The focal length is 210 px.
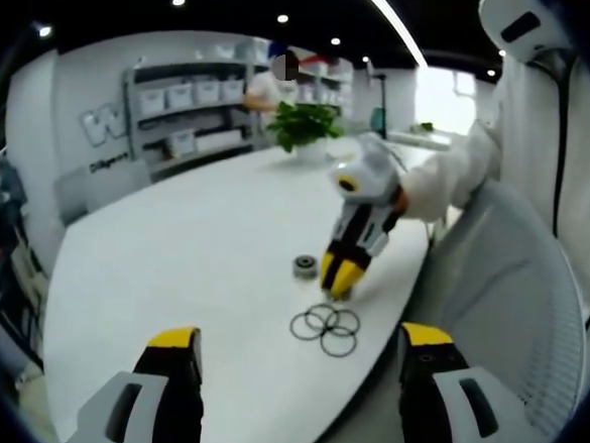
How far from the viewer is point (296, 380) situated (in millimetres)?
185

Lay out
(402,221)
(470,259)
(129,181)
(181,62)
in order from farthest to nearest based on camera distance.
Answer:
(181,62), (129,181), (402,221), (470,259)

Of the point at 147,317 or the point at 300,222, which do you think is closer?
the point at 147,317

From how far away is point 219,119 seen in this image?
2658mm

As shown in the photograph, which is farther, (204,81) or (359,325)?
(204,81)

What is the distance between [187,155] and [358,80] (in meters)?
4.453

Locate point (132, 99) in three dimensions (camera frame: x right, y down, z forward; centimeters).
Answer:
(-151.6, -116.2, 132.1)

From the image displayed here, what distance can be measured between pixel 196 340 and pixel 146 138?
280.2 centimetres

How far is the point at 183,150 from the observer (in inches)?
83.40

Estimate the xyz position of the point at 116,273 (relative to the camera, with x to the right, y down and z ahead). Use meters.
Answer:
(-0.393, 0.111, 0.338)

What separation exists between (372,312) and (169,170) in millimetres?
2795

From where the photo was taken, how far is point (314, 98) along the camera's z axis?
129.46 inches

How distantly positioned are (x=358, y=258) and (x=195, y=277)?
0.275 metres

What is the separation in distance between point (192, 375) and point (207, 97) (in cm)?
249.9

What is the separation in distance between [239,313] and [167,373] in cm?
23.2

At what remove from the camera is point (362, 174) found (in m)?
0.237

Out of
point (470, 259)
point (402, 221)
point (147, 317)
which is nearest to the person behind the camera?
point (470, 259)

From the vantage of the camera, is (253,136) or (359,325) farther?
(253,136)

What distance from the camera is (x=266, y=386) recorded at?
0.178 m

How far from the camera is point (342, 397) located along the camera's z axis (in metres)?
0.162

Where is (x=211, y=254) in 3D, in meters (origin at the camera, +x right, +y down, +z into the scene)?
(-0.166, 0.065, 0.398)

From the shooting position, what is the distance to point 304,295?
0.300 metres

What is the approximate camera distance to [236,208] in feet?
1.924
